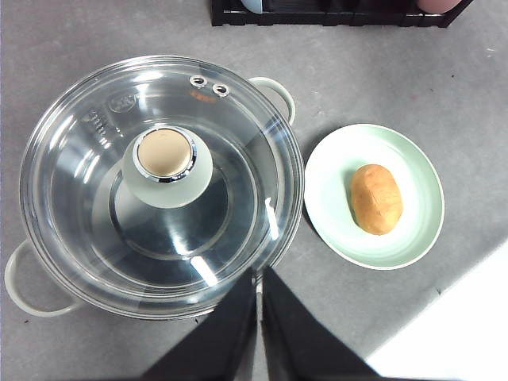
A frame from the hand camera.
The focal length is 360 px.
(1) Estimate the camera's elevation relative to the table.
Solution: 46.5 centimetres
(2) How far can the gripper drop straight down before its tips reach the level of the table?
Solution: 34.1 centimetres
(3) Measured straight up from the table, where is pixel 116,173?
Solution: 5.0 centimetres
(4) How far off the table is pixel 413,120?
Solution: 0.0 centimetres
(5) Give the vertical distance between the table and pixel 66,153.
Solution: 12.0 centimetres
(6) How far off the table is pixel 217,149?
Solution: 5.2 centimetres
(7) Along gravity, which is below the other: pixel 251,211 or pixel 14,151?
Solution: pixel 14,151
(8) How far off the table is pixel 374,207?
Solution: 5.4 centimetres
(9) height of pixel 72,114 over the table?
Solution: 13.6 centimetres
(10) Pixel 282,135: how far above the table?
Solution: 13.6 centimetres
